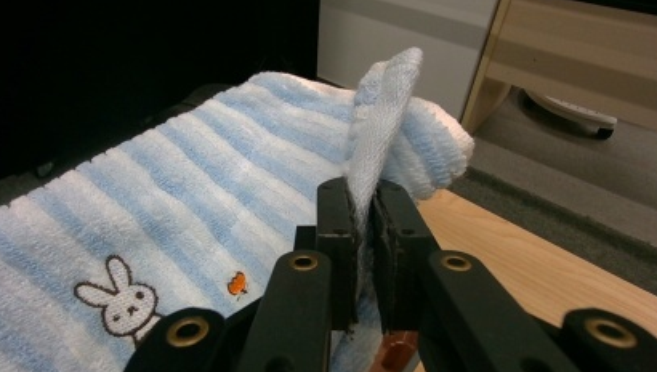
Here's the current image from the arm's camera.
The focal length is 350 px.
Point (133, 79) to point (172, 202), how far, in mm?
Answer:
about 1343 millimetres
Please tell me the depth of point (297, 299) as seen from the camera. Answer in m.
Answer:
about 0.060 metres
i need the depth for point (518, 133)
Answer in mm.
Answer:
about 1504 millimetres
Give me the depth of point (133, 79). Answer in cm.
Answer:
about 125.1 centimetres
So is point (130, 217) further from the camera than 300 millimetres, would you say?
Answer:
nope
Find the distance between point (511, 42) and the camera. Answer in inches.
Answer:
about 43.4 inches
